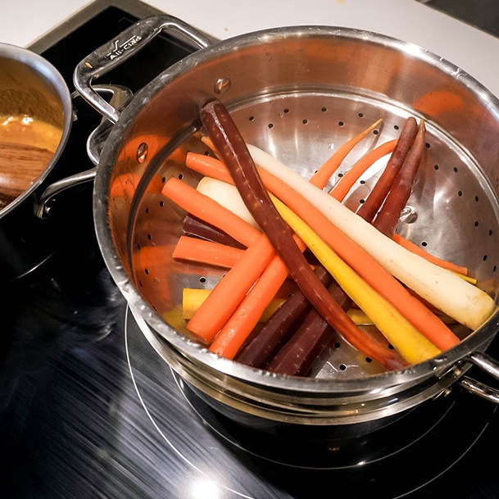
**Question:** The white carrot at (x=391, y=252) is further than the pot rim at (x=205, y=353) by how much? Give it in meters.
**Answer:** 0.086 m

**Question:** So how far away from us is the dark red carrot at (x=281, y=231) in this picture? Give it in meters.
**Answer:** 0.471 m

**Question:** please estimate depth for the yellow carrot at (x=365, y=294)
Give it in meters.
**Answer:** 0.458 m

